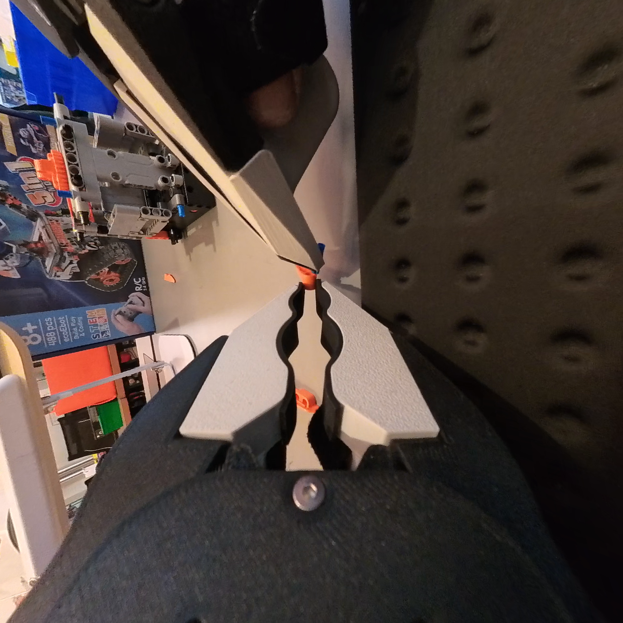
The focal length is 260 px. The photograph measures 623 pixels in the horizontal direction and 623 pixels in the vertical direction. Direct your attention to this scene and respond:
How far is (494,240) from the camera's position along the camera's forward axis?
7.8cm

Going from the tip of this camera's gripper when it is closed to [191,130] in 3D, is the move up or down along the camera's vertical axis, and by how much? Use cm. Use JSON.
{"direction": "up", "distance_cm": 3.2}

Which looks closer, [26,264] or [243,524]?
[243,524]

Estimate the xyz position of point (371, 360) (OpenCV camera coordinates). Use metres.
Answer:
(0.019, 0.016, 0.084)

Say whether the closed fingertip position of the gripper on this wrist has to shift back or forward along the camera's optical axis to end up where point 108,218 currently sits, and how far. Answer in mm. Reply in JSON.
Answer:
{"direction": "forward", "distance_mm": 93}

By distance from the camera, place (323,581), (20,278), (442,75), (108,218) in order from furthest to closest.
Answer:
1. (20,278)
2. (108,218)
3. (442,75)
4. (323,581)

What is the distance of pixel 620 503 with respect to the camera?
68mm

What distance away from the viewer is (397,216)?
9.9 centimetres

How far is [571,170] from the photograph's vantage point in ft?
0.21

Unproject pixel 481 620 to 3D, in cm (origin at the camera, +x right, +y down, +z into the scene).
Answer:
(2.4, 4.3, 3.6)

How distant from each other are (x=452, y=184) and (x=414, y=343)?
5.6 cm

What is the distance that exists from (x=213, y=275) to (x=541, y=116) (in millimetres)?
254

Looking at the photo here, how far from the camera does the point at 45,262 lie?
1.187 feet

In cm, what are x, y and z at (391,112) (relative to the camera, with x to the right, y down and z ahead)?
(2.9, -7.2, 9.5)

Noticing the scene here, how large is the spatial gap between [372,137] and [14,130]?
1.609 ft

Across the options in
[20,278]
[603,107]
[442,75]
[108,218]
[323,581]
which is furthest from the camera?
[20,278]

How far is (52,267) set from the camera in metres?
0.37

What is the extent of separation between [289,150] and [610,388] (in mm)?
118

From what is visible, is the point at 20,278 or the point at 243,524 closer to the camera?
the point at 243,524

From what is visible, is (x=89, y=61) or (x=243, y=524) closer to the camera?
(x=243, y=524)

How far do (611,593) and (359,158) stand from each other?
0.16 meters

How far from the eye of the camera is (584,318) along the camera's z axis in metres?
0.07

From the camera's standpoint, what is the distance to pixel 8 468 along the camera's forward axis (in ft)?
0.80

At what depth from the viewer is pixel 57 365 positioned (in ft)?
4.47

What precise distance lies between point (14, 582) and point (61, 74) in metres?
0.59

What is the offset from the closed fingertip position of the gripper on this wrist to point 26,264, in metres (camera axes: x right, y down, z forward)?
(-0.381, -0.047, 0.197)

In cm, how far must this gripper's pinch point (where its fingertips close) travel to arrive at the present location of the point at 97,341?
43.1
